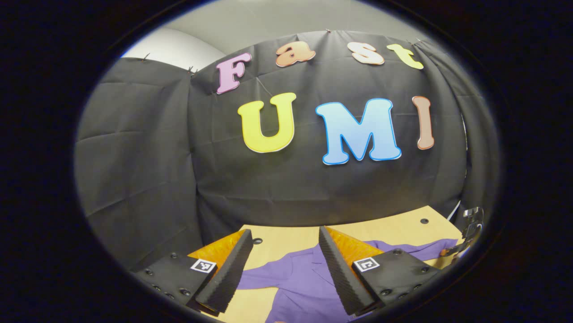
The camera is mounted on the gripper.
Prompt: Let me know the depth of pixel (301, 77). Answer in a sentence.
Response: It's roughly 69.7 centimeters from the lens.

Prompt: Let me know the depth of the light wooden table located at (393, 226). Answer in a sentence.
Response: It's roughly 51.1 centimeters from the lens.

Prompt: Let me know the depth of pixel (182, 151). Answer in a sentence.
Response: It's roughly 95.4 centimeters from the lens.

